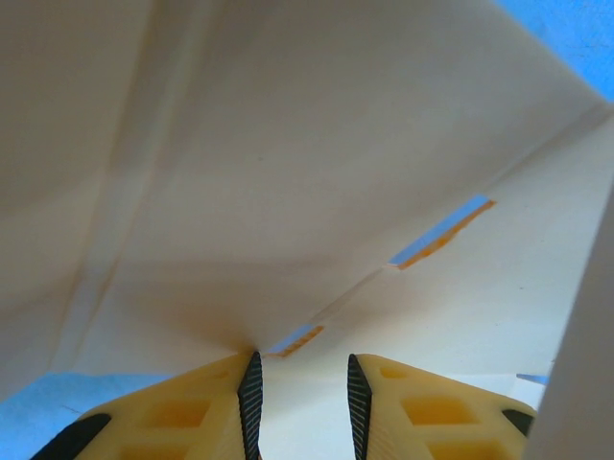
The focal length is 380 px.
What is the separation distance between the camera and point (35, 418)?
11.3 centimetres

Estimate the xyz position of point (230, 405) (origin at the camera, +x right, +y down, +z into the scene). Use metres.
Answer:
(-0.012, 0.030, 0.064)

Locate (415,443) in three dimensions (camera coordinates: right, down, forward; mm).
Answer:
(17, 32, 56)

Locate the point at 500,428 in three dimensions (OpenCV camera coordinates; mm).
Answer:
(32, 32, 60)

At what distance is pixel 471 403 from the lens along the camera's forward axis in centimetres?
6.7

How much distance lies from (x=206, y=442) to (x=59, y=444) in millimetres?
21

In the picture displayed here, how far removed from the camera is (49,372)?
11.5 centimetres

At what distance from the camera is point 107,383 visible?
0.121 metres

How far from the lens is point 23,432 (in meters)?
0.111

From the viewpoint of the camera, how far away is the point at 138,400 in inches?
2.75

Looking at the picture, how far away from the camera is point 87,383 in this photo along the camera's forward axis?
0.119 meters

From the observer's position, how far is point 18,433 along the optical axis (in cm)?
11.1

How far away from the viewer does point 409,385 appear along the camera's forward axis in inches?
2.93
